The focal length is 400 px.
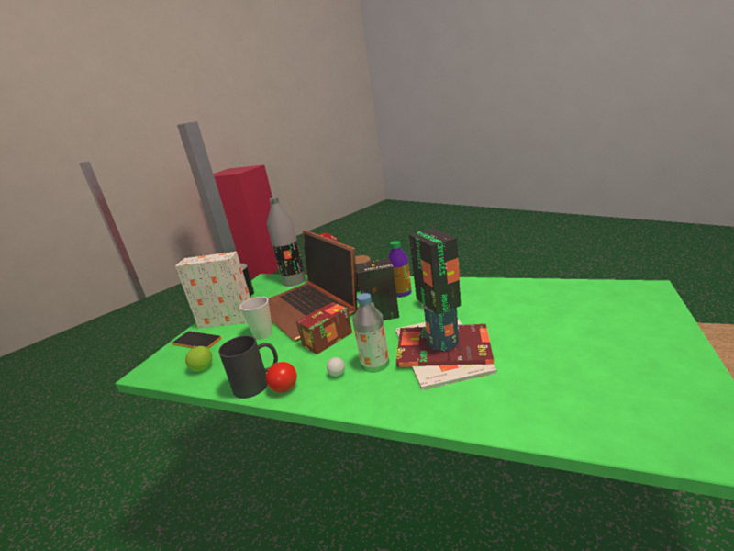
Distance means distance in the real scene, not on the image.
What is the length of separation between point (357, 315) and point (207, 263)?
529mm

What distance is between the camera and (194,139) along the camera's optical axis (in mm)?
2218

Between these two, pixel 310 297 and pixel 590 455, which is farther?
pixel 310 297

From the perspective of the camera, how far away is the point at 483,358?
0.877 meters

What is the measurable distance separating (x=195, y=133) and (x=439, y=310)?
1.954 m

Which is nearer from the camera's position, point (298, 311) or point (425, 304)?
point (425, 304)

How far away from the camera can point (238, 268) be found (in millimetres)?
1200

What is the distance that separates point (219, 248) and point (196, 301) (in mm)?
1316

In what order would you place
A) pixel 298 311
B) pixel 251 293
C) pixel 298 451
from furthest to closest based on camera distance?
1. pixel 298 451
2. pixel 251 293
3. pixel 298 311

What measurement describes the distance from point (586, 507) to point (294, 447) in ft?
3.459

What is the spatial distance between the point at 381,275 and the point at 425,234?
9.70 inches

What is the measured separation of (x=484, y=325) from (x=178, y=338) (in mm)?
878

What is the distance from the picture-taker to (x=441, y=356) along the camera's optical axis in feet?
2.967

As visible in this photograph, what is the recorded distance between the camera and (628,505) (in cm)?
123.6

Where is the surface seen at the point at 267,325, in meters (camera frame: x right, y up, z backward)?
(-0.279, -0.140, -1.127)

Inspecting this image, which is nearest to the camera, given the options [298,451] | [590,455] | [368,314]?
[590,455]

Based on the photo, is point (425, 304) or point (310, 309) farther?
point (310, 309)

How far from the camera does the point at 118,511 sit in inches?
58.61

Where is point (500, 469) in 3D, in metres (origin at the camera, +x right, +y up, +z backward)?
(0.469, -0.682, -1.413)

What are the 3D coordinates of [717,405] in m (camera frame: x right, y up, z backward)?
(0.611, -0.226, -0.700)

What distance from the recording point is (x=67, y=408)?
212.3 cm

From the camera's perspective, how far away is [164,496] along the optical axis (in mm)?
1522

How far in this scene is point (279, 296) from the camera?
1353mm
